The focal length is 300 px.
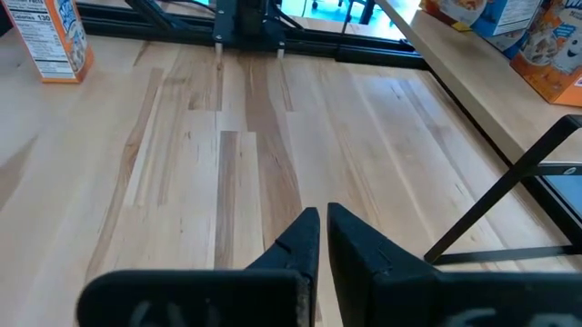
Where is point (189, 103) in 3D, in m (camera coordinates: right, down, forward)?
(-0.146, -0.081, 0.401)

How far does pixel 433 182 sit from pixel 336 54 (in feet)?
1.014

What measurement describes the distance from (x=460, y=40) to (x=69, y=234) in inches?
16.99

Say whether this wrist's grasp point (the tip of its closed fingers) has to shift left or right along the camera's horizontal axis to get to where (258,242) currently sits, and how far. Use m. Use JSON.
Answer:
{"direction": "left", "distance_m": 0.046}

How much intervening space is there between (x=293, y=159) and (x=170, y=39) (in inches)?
12.75

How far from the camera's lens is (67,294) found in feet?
0.727

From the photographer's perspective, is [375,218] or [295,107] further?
[295,107]

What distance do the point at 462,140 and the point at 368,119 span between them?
5.91 inches

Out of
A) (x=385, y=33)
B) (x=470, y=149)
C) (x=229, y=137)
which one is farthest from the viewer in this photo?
(x=385, y=33)

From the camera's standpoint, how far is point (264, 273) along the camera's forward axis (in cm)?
3.6

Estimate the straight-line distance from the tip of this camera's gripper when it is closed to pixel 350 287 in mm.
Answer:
38

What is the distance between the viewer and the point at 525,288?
0.113 feet

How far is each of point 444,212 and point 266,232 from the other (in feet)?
0.693

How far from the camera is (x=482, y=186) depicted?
1.271 ft

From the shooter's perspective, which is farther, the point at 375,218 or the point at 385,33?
the point at 385,33

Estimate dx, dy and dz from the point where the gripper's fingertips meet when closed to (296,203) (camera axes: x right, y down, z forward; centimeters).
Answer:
(-1.1, 2.6, 20.8)

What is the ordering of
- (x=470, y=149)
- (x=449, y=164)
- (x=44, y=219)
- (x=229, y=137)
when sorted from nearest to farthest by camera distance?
(x=44, y=219) → (x=229, y=137) → (x=449, y=164) → (x=470, y=149)

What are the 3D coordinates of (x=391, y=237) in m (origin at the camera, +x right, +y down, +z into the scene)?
(0.100, 0.079, 0.309)

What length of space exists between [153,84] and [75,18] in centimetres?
11.6

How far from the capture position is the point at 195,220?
28.3 centimetres

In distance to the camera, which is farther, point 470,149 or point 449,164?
point 470,149

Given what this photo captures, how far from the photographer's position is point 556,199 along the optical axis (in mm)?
372

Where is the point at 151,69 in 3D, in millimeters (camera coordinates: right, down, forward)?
(-218, -140, 439)

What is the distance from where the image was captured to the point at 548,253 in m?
0.328

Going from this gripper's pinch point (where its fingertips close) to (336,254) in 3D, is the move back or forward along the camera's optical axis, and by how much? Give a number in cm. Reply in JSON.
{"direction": "back", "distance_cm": 2.4}

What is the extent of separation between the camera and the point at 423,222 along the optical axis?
331 mm

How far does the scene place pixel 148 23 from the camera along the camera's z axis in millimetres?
495
